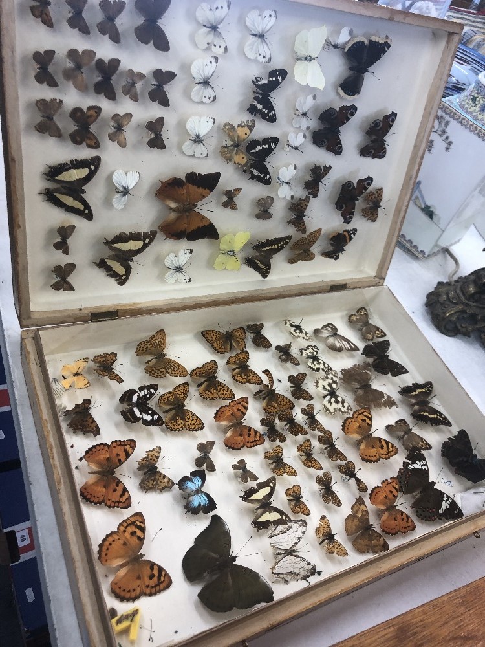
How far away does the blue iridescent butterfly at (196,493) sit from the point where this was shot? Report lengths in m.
0.619
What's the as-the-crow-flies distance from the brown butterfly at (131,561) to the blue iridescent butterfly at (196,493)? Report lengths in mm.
87
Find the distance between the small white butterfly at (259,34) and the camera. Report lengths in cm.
59.4
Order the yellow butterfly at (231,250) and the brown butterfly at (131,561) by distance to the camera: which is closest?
brown butterfly
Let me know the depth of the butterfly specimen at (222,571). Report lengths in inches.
22.5
